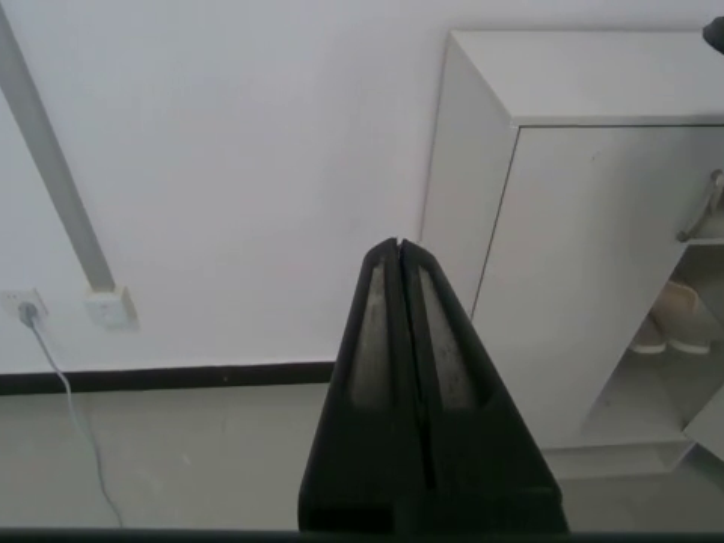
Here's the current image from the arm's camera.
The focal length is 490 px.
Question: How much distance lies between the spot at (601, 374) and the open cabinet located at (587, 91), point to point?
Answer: 50.3 centimeters.

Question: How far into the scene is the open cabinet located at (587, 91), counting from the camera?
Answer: 55.5 centimeters.

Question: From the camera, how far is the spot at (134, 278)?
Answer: 101.6 centimeters.

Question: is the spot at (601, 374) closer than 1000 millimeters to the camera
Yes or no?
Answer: Yes.

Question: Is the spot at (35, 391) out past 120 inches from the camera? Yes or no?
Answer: No.

